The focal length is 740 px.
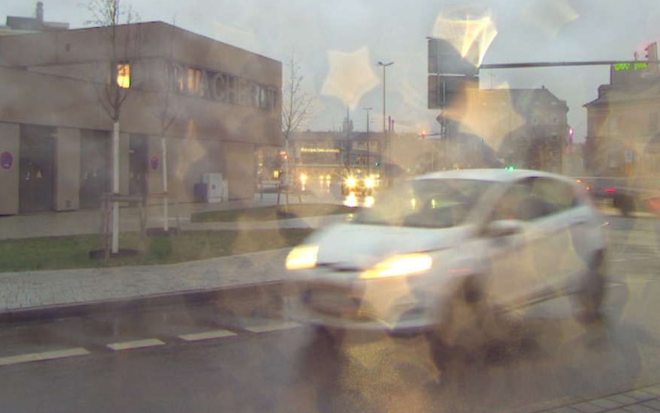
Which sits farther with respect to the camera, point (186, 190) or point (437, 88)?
point (186, 190)

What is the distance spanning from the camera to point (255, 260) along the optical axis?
11197 millimetres

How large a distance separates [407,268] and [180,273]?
4360mm

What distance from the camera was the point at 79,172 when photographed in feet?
87.5

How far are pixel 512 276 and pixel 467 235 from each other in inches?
24.6

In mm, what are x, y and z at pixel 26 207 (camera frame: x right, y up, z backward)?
(-9950, -62, -23527)

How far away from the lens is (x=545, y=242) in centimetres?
726

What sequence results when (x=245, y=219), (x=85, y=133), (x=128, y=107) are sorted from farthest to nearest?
(x=128, y=107) → (x=85, y=133) → (x=245, y=219)

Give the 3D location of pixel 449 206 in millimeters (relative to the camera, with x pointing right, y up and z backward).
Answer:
(1032, 6, -6600)

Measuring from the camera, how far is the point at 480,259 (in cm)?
645

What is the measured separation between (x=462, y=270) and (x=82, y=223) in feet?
53.6

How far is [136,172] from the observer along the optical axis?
30.0 m

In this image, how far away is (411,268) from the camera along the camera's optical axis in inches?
250

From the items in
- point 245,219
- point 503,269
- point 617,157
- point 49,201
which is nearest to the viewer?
point 503,269

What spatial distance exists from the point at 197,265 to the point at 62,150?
16.4m

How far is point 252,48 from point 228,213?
16.4 m

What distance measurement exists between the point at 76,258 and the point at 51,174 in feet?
46.4

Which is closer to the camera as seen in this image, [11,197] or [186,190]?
[11,197]

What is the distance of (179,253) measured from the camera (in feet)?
41.0

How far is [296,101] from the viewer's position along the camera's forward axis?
86.5 feet

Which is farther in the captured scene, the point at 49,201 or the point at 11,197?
the point at 49,201

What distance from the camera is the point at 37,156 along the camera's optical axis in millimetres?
24288

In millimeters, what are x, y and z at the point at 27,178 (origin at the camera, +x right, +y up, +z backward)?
(-10151, 886, -23991)
